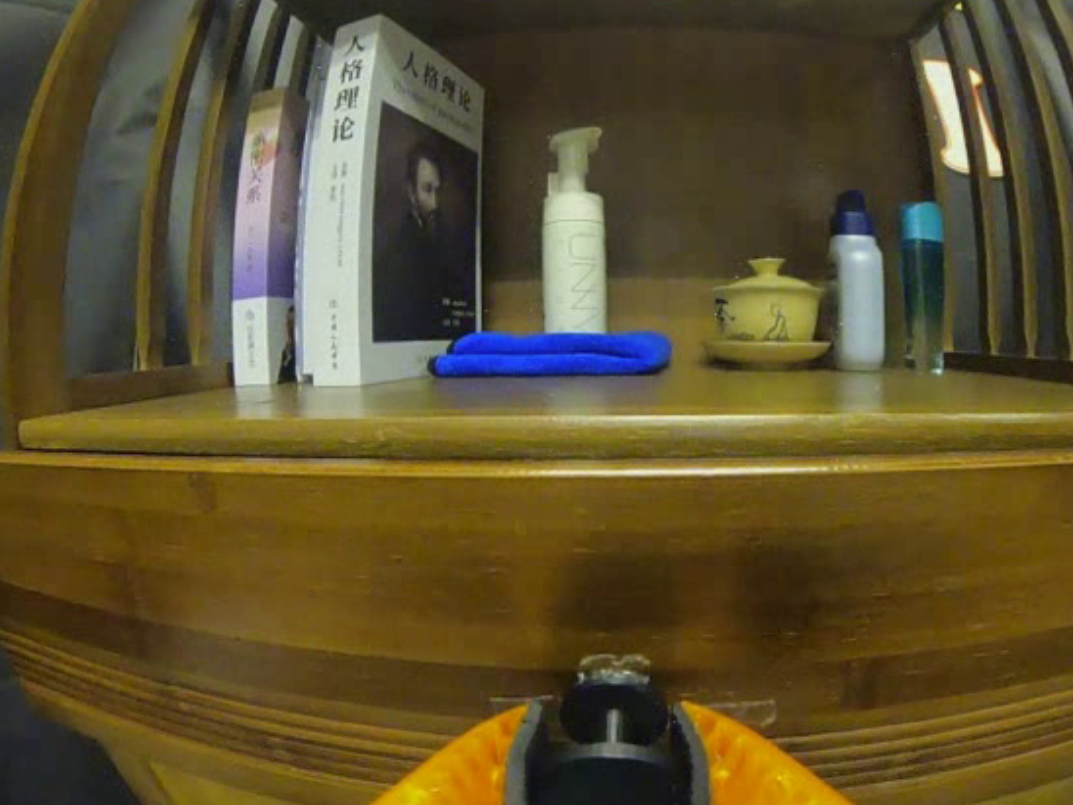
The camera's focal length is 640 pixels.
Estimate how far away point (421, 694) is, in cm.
16.9
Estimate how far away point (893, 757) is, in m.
0.163
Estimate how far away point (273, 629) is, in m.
0.170
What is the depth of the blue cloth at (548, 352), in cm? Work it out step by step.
Physical size ≈ 14.3 cm
Edge pixels: (439, 354), (668, 351)
Apparent size = √((668 − 439)² + (354 − 351)²) = 229 px
Depth = focal length × physical size / apparent size = 640 × 14.3 / 229 = 40.0 cm
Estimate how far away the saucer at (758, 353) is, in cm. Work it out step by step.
Physical size ≈ 7.8 cm
Edge pixels: (707, 352), (821, 355)
Apparent size = √((821 − 707)² + (355 − 352)²) = 114 px
Depth = focal length × physical size / apparent size = 640 × 7.8 / 114 = 43.8 cm
